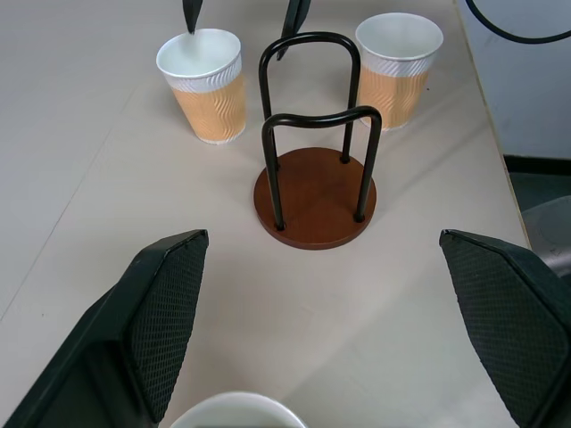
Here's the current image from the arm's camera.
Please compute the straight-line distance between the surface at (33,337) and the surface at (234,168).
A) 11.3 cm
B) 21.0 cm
B
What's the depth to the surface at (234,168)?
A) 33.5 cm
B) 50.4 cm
A
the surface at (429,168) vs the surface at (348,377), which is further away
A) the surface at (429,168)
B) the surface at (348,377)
A
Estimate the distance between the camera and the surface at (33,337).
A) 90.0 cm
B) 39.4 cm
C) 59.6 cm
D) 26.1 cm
D
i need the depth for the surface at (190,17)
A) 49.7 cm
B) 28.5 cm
B
